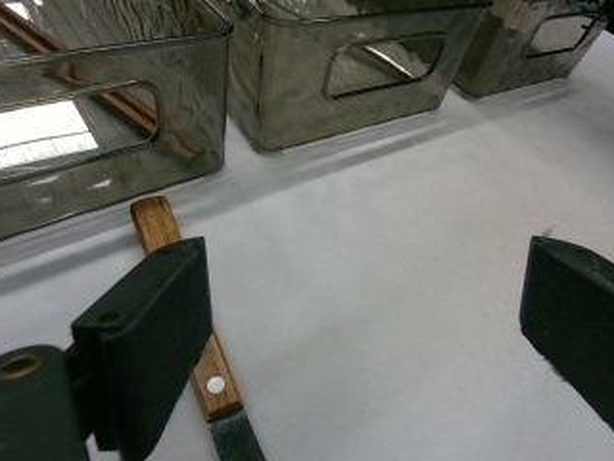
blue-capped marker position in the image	can't see any blue-capped marker
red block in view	0
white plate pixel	not in the image
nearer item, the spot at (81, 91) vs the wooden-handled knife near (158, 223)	the spot at (81, 91)
